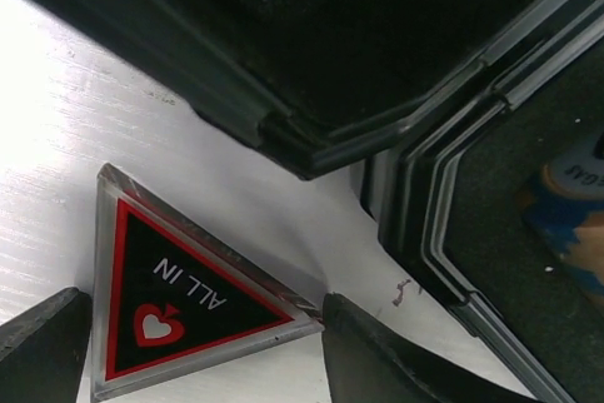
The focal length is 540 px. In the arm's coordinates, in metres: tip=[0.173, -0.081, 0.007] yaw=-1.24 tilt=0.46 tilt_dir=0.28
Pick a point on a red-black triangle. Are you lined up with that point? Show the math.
Red-black triangle: at (186, 309)
Spot straight below the gripper: (203, 302)
Error right in the image ~ -0.004 m
Error up in the image ~ -0.001 m
Image right, in the arm's axes = (cos(yaw), sin(yaw)) = (cos(-1.24), sin(-1.24)) = (0.325, -0.946)
Image up, in the arm's axes = (-sin(yaw), cos(yaw)) = (0.946, 0.325)
Move = error right * image right + error up * image up = -0.004 * (0.325, -0.946) + (-0.001) * (0.946, 0.325) = (-0.002, 0.003) m
Goal = tip + move = (0.173, -0.081) + (-0.002, 0.003) = (0.171, -0.078) m
Length of the move = sqrt((-0.002)**2 + 0.003**2) = 0.004 m
Lined up (within 0.02 m)? 0.004 < 0.02, so yes
